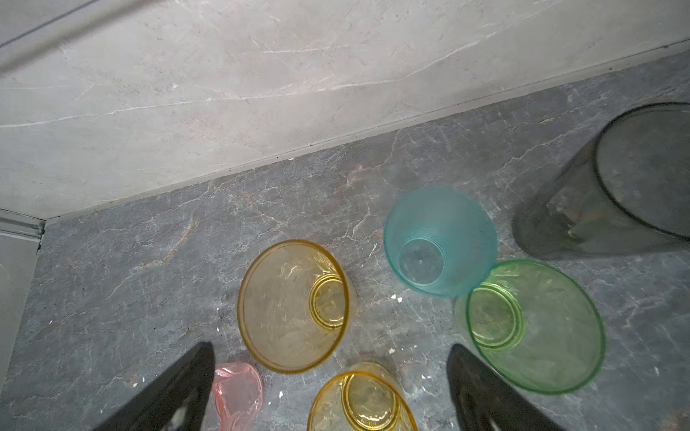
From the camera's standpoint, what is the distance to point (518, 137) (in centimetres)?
30.1

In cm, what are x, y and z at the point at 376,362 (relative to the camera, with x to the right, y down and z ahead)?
(5.2, 15.2, 26.8)

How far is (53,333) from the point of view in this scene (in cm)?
39.2

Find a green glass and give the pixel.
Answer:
(534, 324)

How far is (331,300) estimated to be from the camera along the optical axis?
298mm

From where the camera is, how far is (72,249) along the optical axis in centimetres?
43.6

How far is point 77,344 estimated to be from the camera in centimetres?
37.3

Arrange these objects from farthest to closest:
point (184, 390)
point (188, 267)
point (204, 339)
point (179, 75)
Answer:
1. point (188, 267)
2. point (204, 339)
3. point (179, 75)
4. point (184, 390)

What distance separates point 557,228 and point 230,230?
37.4 centimetres

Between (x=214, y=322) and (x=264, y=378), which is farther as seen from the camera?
(x=214, y=322)

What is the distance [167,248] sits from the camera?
1.259 ft

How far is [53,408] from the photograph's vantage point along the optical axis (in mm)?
351

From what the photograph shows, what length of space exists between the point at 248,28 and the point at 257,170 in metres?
0.186

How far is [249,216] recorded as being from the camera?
363 millimetres

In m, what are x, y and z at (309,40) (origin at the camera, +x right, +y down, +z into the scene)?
(-0.020, -0.168, 0.246)

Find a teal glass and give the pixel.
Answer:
(440, 242)

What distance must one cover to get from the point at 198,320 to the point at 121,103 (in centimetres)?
27.2

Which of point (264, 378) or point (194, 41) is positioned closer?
point (194, 41)

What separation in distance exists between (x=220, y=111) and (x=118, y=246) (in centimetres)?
29.5
